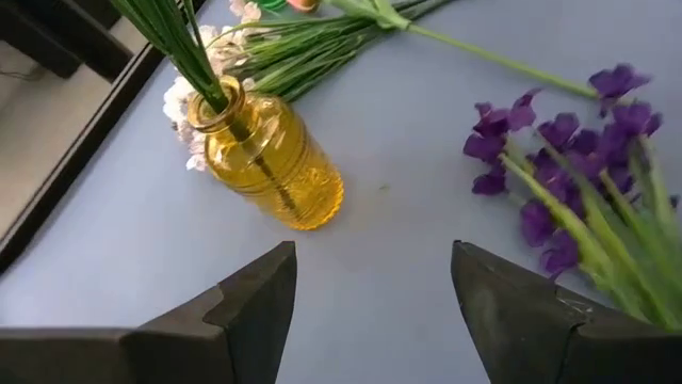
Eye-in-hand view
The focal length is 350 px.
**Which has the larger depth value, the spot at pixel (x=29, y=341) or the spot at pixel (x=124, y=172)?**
the spot at pixel (x=124, y=172)

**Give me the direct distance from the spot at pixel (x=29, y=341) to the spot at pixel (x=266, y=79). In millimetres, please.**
~313 millimeters

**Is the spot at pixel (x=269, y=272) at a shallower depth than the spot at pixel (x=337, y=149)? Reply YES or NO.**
YES

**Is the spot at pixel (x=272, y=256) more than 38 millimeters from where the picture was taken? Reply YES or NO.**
YES

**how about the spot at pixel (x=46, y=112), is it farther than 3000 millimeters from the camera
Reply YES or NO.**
NO

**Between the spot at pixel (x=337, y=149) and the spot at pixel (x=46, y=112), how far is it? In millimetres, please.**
~2576 millimeters

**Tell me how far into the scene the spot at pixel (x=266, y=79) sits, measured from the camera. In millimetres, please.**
~320 millimeters

